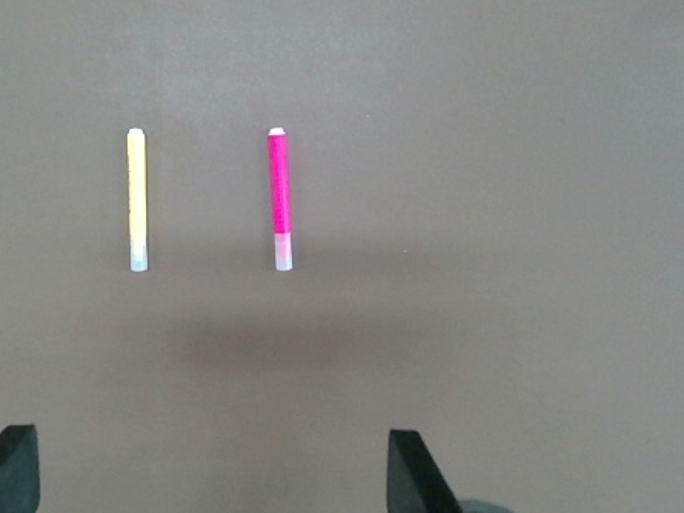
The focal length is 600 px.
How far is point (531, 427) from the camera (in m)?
0.591
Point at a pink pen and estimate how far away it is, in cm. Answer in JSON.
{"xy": [275, 139], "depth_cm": 55.1}
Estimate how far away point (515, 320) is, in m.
0.576
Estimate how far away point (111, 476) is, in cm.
60.0
